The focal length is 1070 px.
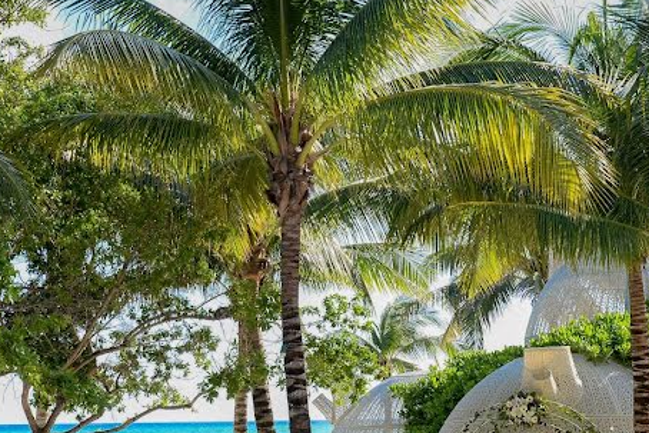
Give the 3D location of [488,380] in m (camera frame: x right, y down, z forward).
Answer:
(2.25, 2.27, 15.05)

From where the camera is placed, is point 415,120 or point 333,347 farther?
point 333,347

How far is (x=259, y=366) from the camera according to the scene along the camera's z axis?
1126 cm

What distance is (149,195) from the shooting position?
10.8 metres

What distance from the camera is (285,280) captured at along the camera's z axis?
8.93 meters

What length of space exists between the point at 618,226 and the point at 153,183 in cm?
470

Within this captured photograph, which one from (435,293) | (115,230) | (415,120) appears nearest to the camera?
(415,120)

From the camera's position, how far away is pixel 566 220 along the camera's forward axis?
1050cm

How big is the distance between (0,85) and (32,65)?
40.8 inches

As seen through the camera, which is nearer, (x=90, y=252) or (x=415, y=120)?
(x=415, y=120)

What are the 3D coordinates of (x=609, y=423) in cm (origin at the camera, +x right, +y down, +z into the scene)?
(357, 261, 1379)

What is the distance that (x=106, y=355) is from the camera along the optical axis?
38.0 feet

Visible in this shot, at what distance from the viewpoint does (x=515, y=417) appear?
1368 cm

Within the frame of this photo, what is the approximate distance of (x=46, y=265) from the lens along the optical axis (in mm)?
10828

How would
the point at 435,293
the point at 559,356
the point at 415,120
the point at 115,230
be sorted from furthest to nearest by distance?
the point at 435,293, the point at 559,356, the point at 115,230, the point at 415,120

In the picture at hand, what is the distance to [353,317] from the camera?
11.9 m

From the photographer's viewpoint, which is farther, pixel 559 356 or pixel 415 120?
pixel 559 356

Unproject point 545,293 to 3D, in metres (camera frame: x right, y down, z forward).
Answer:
(3.83, 1.35, 19.05)

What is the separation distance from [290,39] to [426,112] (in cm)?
129

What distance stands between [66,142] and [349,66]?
10.2 feet

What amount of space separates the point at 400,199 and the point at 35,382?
604cm

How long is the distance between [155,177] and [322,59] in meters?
3.21

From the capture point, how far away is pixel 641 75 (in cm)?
964
